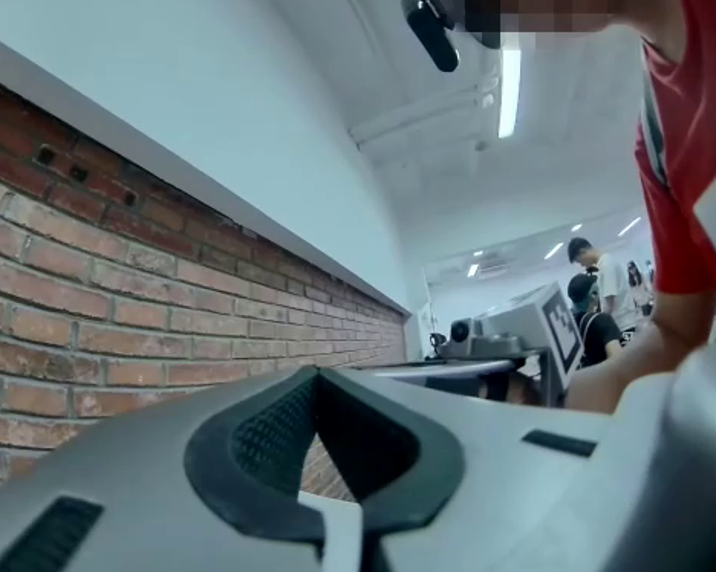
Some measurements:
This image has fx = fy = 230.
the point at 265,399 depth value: 8 cm
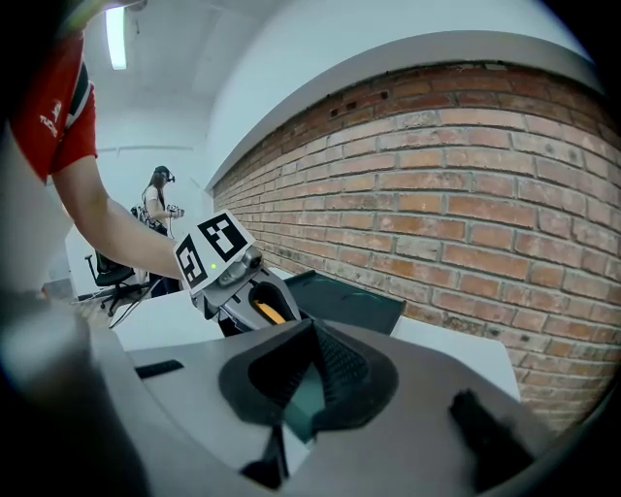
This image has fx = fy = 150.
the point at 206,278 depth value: 13 cm
